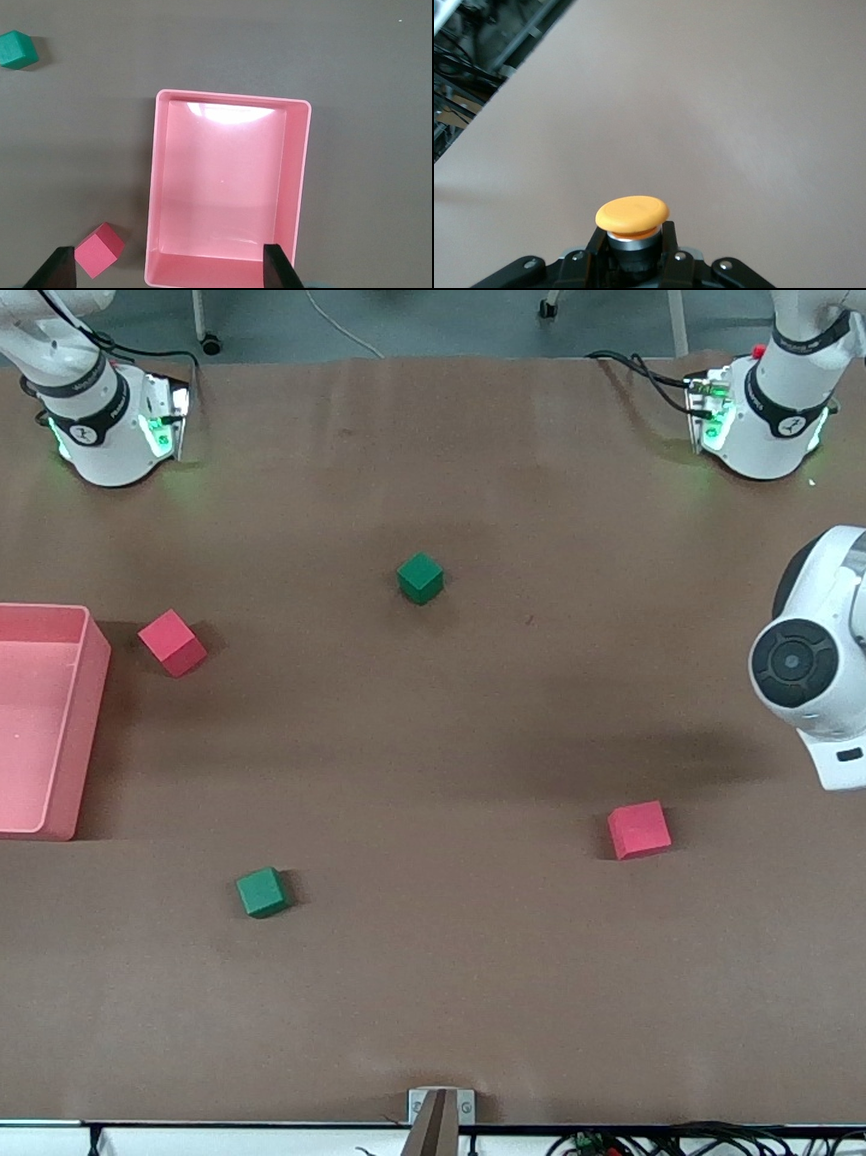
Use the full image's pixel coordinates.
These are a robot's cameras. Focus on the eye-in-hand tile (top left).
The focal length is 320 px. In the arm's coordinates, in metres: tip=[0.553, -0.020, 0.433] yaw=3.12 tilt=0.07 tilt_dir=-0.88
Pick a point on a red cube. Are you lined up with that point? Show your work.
Red cube: pixel (98, 250)
Spot straight below the gripper: (193, 151)
Error right in the picture ≈ -0.167 m
Error up in the picture ≈ -0.167 m
Picture right, in the arm's axes = (cos(yaw), sin(yaw)) = (cos(3.12), sin(3.12)) = (-1.000, 0.022)
Picture up, in the arm's axes = (-sin(yaw), cos(yaw)) = (-0.022, -1.000)
Move = error right × picture right + error up × picture up = -0.167 × (-1.000, 0.022) + (-0.167) × (-0.022, -1.000) = (0.171, 0.163) m
Target = tip + move = (0.553, -0.020) + (0.171, 0.163) = (0.724, 0.143) m
Distance to move = √(0.171² + 0.163²) = 0.236 m
Lined up (within 0.02 m)? 0.236 ≥ 0.02, so no
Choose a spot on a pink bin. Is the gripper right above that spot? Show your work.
Pink bin: pixel (153, 182)
Spot straight below the gripper: (193, 151)
Error right in the picture ≈ -0.061 m
Error up in the picture ≈ -0.038 m
Picture right, in the arm's axes = (cos(yaw), sin(yaw)) = (cos(3.12), sin(3.12)) = (-1.000, 0.022)
Picture up, in the arm's axes = (-sin(yaw), cos(yaw)) = (-0.022, -1.000)
Move = error right × picture right + error up × picture up = -0.061 × (-1.000, 0.022) + (-0.038) × (-0.022, -1.000) = (0.062, 0.037) m
Target = tip + move = (0.553, -0.020) + (0.062, 0.037) = (0.615, 0.017) m
Distance to move = √(0.062² + 0.037²) = 0.072 m
Lined up (within 0.02 m)? 0.072 ≥ 0.02, so no
